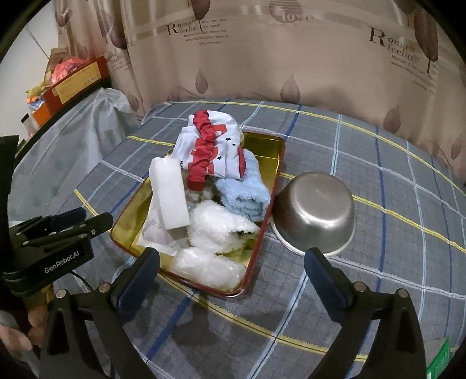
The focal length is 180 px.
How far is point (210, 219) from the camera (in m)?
0.179
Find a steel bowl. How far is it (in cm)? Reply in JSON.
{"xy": [313, 212], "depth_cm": 18.6}
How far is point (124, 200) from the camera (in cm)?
28.7
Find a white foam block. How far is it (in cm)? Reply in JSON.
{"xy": [164, 170], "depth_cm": 16.1}
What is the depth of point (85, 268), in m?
0.205
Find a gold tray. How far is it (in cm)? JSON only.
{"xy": [267, 147], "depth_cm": 28.8}
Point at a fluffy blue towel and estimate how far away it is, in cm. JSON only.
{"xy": [246, 198], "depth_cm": 17.3}
